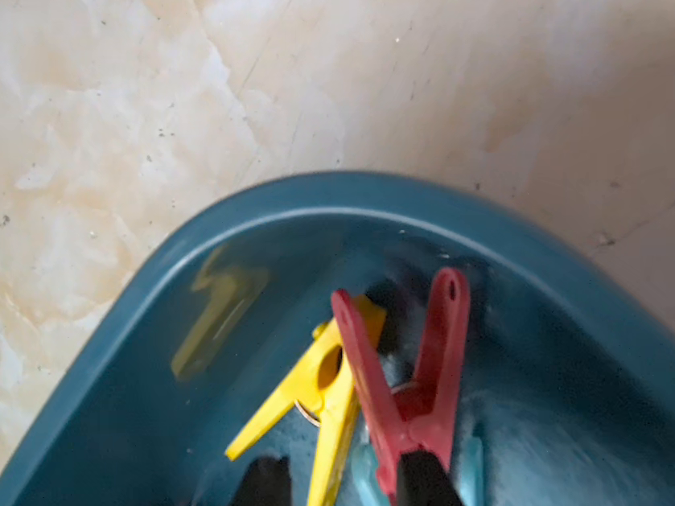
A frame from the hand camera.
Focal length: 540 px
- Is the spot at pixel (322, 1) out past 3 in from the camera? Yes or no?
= yes
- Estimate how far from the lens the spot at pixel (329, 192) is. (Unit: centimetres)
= 7.6
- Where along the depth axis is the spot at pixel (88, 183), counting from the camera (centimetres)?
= 17.5
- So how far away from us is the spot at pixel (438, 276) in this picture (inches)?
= 4.9
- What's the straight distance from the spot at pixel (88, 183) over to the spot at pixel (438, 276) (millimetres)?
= 120
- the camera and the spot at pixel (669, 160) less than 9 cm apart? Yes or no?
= no
